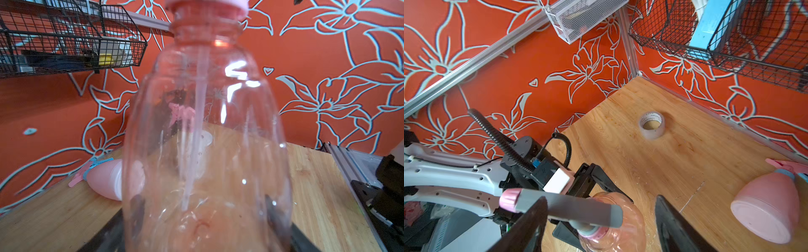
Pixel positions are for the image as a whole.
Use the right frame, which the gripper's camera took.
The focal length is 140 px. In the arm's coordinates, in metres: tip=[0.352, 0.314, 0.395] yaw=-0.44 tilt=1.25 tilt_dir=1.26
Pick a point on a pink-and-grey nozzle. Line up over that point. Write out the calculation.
Pink-and-grey nozzle: pixel (570, 211)
Spot straight below the gripper: (607, 208)
Gap right in the picture ≈ -0.023 m
Gap up in the picture ≈ -0.002 m
Picture right, in the arm's axes = (cos(yaw), sin(yaw)) = (cos(-0.44), sin(-0.44)) = (0.905, -0.426)
Picture up, in the arm's axes = (-sin(yaw), cos(yaw)) = (0.426, 0.905)
Move = gap right * picture right + gap up * picture up = -0.023 * (0.905, -0.426) + (-0.002) * (0.426, 0.905) = (-0.022, 0.008) m
Target = tip + move = (0.352, 0.314) + (-0.022, 0.008) = (0.330, 0.322) m
Length of the move = sqrt((-0.022)^2 + 0.008^2) = 0.023 m
Lined up already (within 0.02 m)? 0.023 >= 0.02, so no
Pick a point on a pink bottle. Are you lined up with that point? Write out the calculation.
Pink bottle: pixel (764, 209)
Spot straight below the gripper: (607, 208)
Gap right in the picture ≈ 0.214 m
Gap up in the picture ≈ 0.046 m
Picture right, in the arm's axes = (cos(yaw), sin(yaw)) = (cos(-0.44), sin(-0.44)) = (0.905, -0.426)
Picture up, in the arm's axes = (-sin(yaw), cos(yaw)) = (0.426, 0.905)
Move = gap right * picture right + gap up * picture up = 0.214 * (0.905, -0.426) + 0.046 * (0.426, 0.905) = (0.213, -0.050) m
Target = tip + move = (0.352, 0.314) + (0.213, -0.050) = (0.565, 0.264) m
Length of the move = sqrt(0.213^2 + (-0.050)^2) = 0.219 m
Lined up (within 0.02 m)? 0.219 >= 0.02, so no
